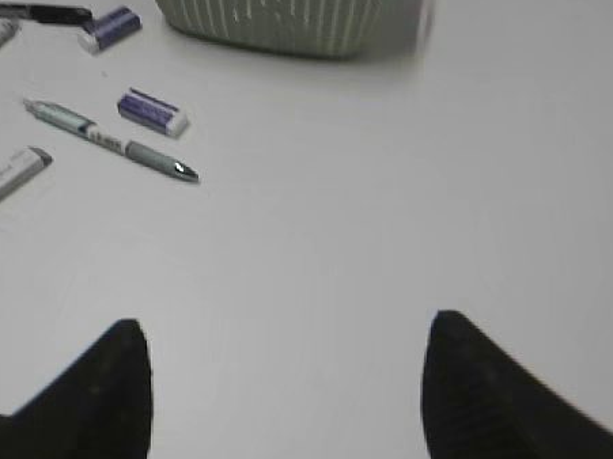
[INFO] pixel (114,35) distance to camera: 53 cm
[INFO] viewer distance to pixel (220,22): 52 cm
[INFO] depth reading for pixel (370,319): 40 cm
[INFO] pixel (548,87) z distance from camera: 53 cm
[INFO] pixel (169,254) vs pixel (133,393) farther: pixel (169,254)
